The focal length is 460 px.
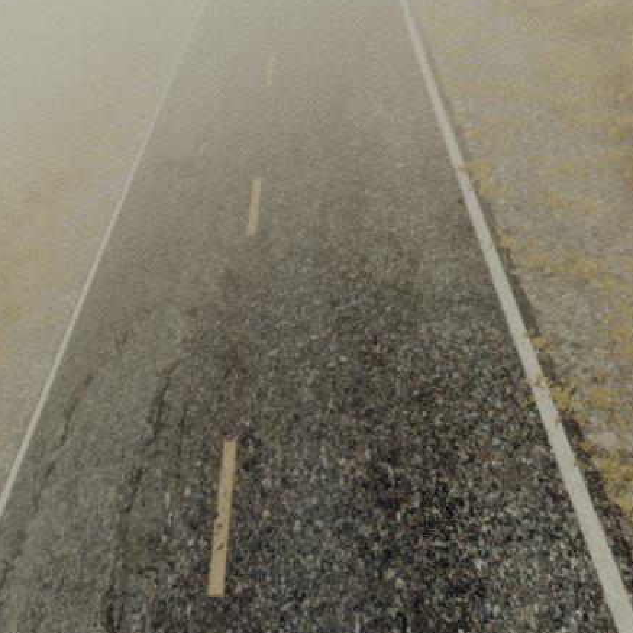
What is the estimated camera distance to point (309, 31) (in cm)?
1388

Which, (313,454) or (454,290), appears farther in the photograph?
(454,290)

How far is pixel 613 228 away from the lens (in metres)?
6.74

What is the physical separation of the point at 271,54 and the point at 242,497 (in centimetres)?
1265

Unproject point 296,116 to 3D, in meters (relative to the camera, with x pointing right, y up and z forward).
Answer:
(-0.51, 4.44, 10.81)

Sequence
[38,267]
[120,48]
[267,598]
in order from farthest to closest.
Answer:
[120,48], [38,267], [267,598]

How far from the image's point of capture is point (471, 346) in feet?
19.2

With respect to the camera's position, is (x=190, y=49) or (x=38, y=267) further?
(x=190, y=49)

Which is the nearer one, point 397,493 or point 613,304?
point 397,493

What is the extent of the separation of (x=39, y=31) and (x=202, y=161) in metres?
26.2

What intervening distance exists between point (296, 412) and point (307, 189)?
15.5 ft

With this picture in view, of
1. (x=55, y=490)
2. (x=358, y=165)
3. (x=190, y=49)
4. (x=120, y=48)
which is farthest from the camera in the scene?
(x=120, y=48)

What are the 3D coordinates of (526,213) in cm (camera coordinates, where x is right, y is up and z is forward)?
(306, 148, 734)

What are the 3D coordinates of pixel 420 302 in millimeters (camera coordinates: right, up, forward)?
(1382, 167, 6476)

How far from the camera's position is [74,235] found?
35.8 feet

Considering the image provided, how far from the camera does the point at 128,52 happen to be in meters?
17.0

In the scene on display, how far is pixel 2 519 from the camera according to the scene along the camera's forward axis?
19.5 ft

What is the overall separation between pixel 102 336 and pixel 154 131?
7.58m

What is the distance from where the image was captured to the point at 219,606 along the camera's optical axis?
4.45m

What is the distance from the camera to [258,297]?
7.29 metres

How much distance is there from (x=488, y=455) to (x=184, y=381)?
13.4 feet

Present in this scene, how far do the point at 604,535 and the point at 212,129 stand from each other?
11.2 metres

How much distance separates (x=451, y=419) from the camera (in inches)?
207
